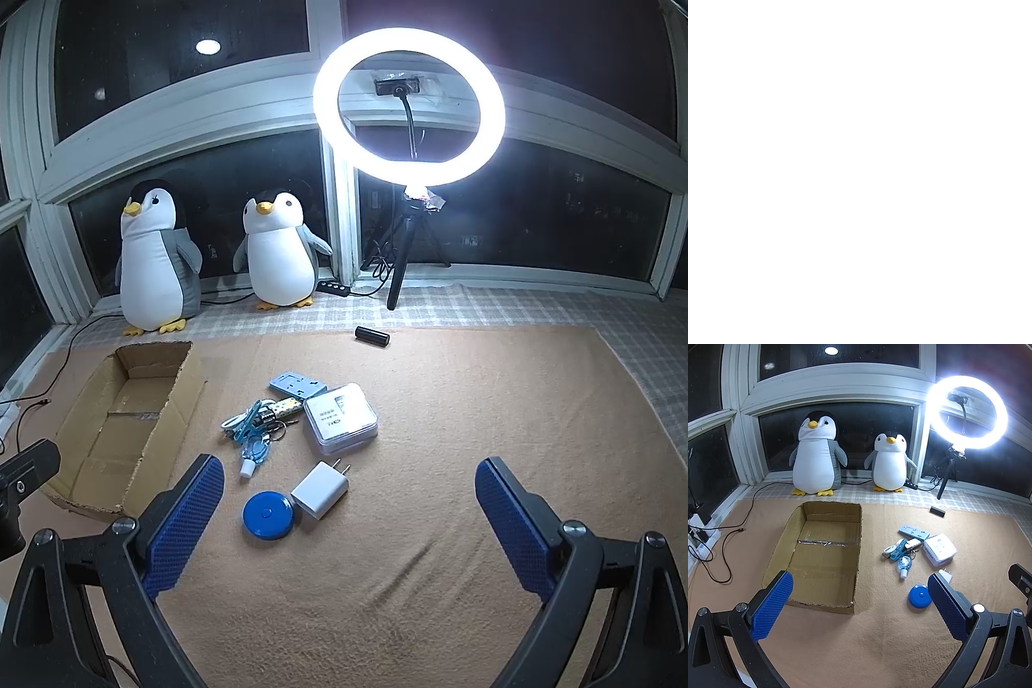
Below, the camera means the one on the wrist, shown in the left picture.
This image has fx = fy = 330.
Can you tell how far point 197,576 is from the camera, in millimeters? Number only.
227
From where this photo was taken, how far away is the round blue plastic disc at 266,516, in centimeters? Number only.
27.1
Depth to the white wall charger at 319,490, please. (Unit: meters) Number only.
0.283
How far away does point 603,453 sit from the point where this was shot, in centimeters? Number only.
29.1
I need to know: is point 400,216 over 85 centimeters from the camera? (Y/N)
N
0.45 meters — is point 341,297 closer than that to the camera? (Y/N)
N
